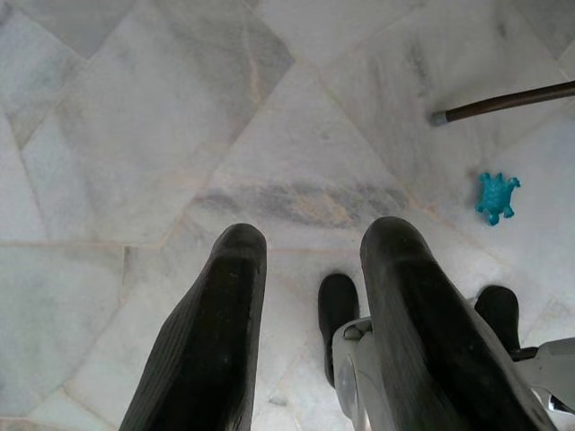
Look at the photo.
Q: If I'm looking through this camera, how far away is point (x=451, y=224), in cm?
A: Looks like 62.7 centimeters.
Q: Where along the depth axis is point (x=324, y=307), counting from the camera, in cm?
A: Close to 60.4 centimeters.
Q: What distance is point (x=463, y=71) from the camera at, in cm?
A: Maybe 64.3 centimeters.
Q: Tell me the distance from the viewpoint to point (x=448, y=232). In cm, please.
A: It's roughly 62.6 centimeters from the lens.
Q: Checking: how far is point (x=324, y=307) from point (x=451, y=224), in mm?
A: Approximately 260 millimeters.
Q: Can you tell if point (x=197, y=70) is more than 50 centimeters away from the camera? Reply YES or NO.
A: YES
